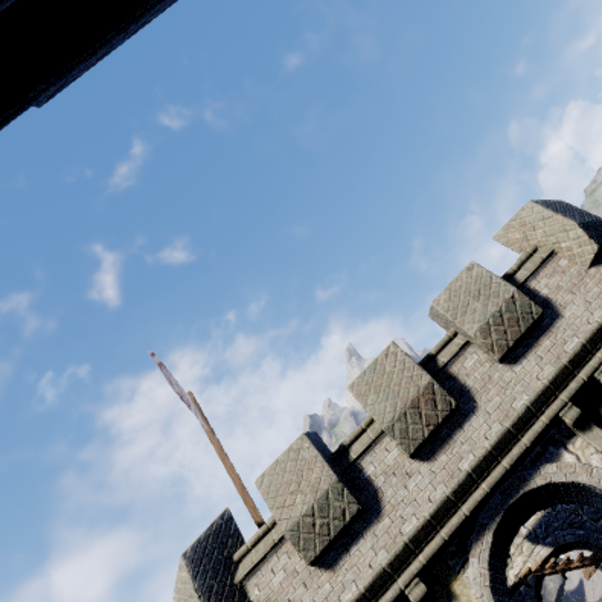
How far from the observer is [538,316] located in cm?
942

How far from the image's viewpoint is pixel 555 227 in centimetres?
997

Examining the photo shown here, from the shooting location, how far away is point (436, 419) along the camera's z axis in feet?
30.8

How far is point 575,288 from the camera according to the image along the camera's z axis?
31.4 ft

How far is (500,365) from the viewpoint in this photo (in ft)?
31.4

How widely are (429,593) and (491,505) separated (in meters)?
1.76

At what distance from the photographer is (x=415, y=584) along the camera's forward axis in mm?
8745

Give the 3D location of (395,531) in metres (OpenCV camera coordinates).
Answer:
(1.73, 3.99, 9.15)

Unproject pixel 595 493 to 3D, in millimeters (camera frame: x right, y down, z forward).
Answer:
(5234, 3343, 8769)

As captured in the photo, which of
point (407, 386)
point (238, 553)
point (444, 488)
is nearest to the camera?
point (444, 488)

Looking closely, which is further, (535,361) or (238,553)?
(238,553)

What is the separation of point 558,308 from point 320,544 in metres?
6.33

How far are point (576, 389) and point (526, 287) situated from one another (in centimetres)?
227

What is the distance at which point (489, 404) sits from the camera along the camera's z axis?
9.35 metres

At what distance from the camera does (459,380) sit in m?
9.83

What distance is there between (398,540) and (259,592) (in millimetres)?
2778

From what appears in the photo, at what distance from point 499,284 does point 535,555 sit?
384 inches

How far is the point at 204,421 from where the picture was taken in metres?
13.5

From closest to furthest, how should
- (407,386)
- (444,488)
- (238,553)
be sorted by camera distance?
(444,488)
(407,386)
(238,553)

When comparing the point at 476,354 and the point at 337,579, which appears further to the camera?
the point at 476,354

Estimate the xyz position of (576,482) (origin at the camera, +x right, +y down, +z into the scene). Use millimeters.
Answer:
(4791, 3077, 8554)

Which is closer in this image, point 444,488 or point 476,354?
point 444,488

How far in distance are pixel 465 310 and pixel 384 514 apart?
4119mm
